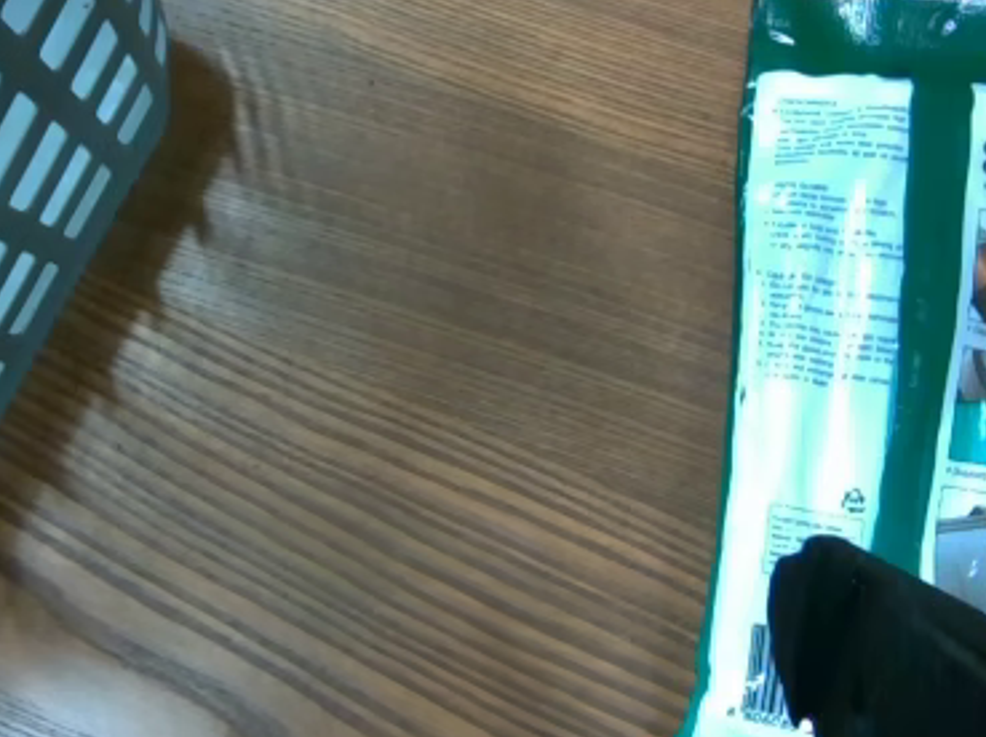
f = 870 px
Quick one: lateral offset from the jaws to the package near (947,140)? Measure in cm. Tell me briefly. Looks like 20.0 centimeters to the right.
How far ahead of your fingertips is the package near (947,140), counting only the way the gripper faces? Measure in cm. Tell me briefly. 22.2 centimeters along the approach axis.
